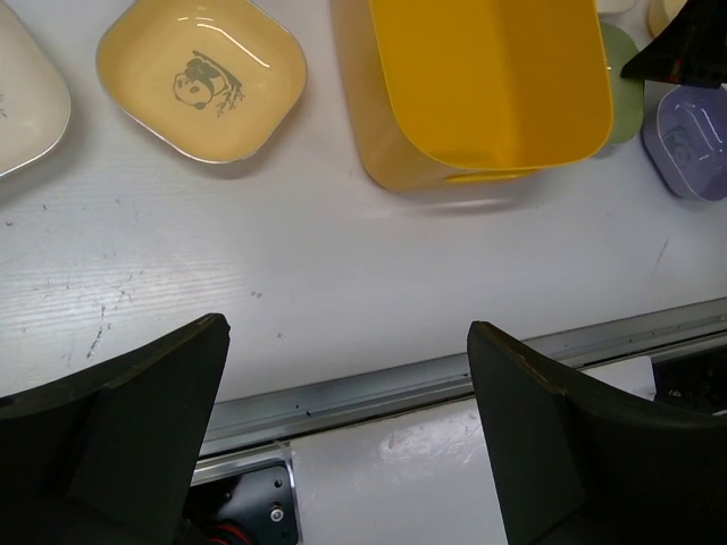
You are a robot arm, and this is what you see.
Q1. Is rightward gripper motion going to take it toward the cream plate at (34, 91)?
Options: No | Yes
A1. No

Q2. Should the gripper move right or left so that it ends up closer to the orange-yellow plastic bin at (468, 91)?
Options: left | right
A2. right

